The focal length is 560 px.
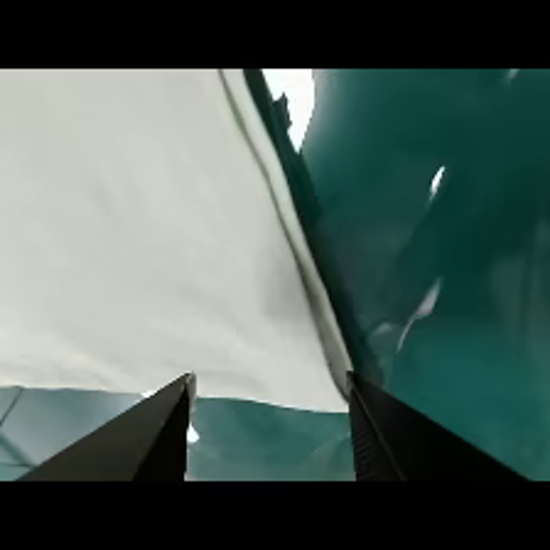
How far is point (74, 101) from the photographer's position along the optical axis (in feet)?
0.57

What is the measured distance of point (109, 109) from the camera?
0.563 ft

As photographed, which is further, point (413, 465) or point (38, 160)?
point (38, 160)

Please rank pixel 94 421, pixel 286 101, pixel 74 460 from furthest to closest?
pixel 94 421
pixel 286 101
pixel 74 460

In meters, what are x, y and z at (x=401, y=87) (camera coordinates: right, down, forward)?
(0.042, -0.056, 0.145)

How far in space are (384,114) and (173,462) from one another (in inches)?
4.25

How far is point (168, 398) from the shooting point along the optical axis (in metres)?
0.14

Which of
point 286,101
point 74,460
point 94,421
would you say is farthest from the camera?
point 94,421

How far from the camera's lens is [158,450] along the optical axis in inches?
5.18

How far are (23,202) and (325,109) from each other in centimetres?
11.8

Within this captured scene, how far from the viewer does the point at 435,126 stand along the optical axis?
0.15m

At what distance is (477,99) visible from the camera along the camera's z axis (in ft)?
0.47

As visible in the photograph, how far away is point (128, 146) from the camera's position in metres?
0.18

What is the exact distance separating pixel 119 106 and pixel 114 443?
10.4 centimetres

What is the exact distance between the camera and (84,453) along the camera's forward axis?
113 mm

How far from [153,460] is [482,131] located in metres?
0.12

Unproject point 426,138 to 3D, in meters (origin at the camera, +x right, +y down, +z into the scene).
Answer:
(0.050, -0.045, 0.151)

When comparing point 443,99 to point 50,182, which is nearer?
point 443,99

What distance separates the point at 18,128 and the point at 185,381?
0.337ft

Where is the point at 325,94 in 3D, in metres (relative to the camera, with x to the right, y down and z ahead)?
(0.023, -0.057, 0.152)

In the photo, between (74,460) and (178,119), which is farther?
(178,119)

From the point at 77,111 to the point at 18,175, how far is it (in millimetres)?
40

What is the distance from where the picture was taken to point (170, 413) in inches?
5.47
